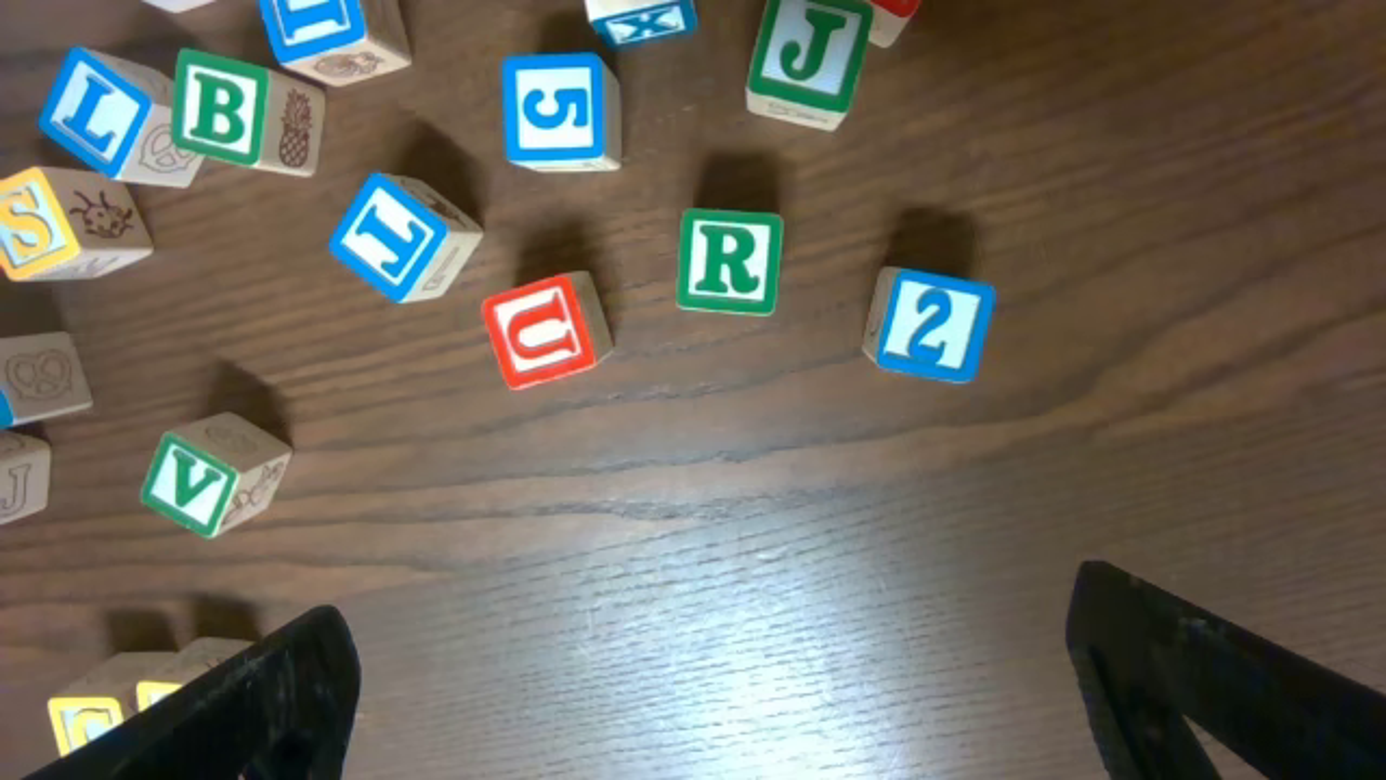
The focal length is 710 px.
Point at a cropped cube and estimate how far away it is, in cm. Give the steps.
Location: (109, 111)
Edge pixels: (106, 176), (149, 70)
Size in pixels = √((149 − 106)² + (176 − 70)²) = 114 px
True size ≈ 3.8 cm
Distance from the camera = focal length × true size / size in pixels = 710 × 3.8 / 114 = 23.7 cm
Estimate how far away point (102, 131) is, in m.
0.219
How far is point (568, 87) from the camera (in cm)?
20.4
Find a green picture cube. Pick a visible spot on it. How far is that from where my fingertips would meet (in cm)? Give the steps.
Where the fingertips would meet: at (684, 645), depth ≈ 9.5 cm
Green picture cube: at (733, 239), depth ≈ 20.8 cm
Forward = object depth − fingertip depth = 20.8 − 9.5 = 11.3 cm
Right of the fingertips ≈ 1.4 cm
Down from the fingertips ≈ -7.8 cm
Straight-line distance = √(forward² + right² + down²) = √(11.3² + 1.4² + (-7.8)²) = 13.8 cm
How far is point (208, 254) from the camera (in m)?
0.256
